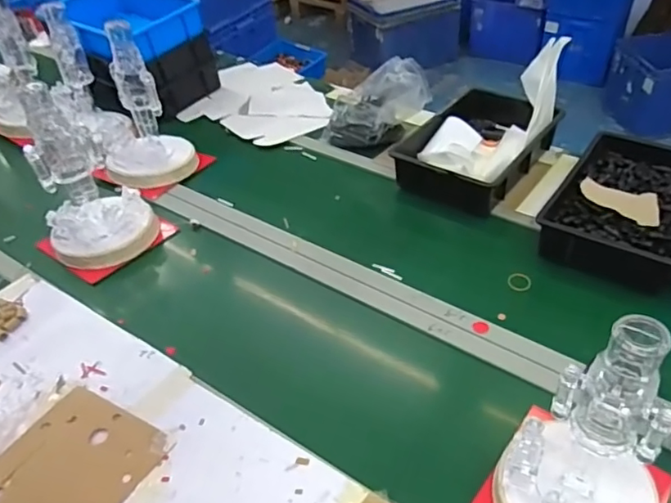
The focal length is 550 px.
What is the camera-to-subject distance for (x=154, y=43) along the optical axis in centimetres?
164.6

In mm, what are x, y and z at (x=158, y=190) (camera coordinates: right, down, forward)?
(-408, -133, 1373)

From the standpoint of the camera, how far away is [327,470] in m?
0.787

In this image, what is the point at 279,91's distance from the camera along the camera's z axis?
5.927ft

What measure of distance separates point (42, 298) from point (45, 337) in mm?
110

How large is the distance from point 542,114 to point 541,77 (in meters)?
0.086

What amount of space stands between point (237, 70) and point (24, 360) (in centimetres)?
126.2

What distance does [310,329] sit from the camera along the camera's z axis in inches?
50.96

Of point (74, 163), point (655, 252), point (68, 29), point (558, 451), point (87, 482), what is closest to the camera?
point (558, 451)

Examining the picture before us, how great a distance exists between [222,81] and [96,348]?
3.730ft

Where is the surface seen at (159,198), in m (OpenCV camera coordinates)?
(-0.399, -0.114, 1.348)

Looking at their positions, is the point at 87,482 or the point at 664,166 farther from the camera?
the point at 664,166

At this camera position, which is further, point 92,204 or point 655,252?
point 92,204

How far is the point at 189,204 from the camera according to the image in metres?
1.344

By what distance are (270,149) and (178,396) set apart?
813 millimetres

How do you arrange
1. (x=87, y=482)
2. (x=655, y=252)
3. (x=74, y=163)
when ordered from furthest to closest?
(x=74, y=163), (x=655, y=252), (x=87, y=482)

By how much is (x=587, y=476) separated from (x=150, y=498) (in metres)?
0.614

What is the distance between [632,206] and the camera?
1.083m

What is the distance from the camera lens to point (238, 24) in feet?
8.294

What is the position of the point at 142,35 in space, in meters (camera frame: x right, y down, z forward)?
(-0.506, -0.567, 1.624)

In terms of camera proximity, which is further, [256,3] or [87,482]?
[256,3]

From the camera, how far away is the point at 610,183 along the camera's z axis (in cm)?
115.8

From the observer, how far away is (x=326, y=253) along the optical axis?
1134 millimetres
